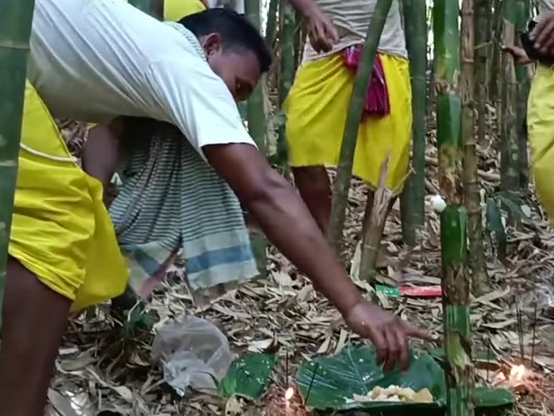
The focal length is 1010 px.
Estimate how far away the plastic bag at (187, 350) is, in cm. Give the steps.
Endpoints: (151, 355), (234, 355)
Real span ≈ 15.5 cm
Span in pixels = 234 - 151 = 83 px
Depth = focal length * real span / span in pixels = 1010 * 15.5 / 83 = 188.6 cm
